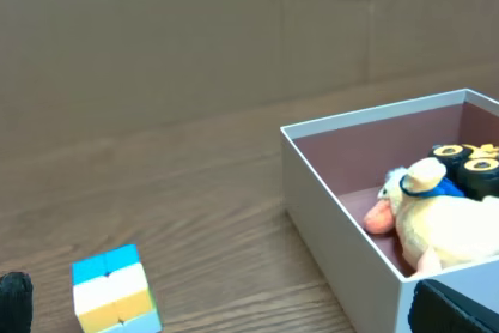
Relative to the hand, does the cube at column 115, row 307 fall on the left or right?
Left

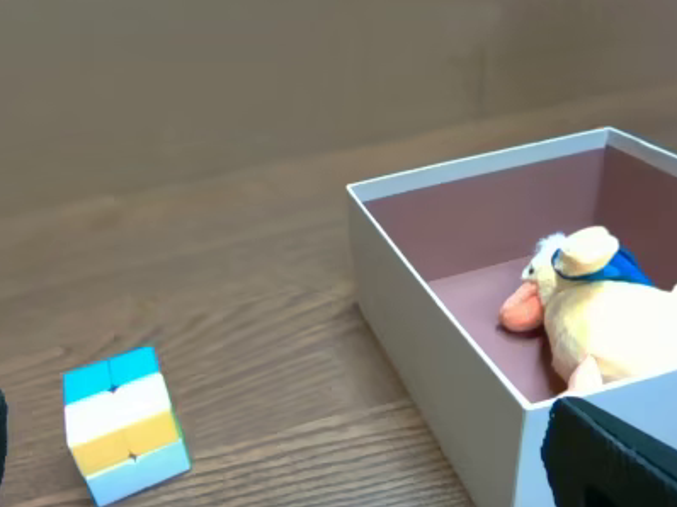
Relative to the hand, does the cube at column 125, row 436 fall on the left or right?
Left

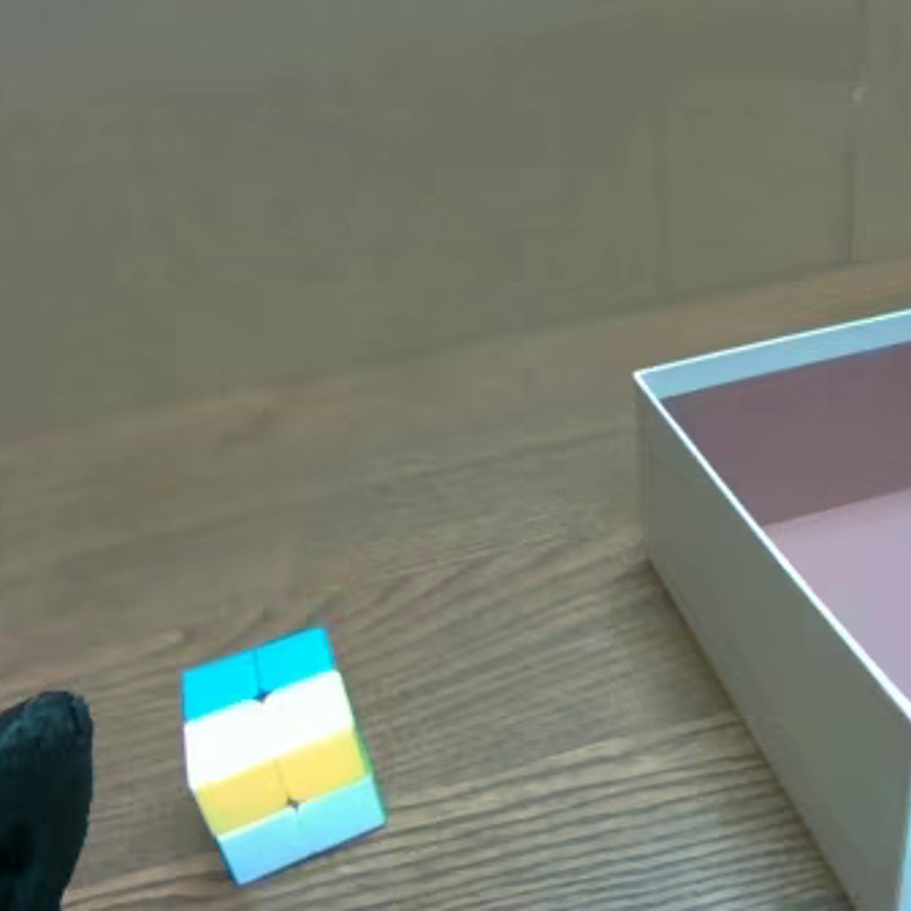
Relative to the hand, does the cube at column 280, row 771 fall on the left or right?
Left

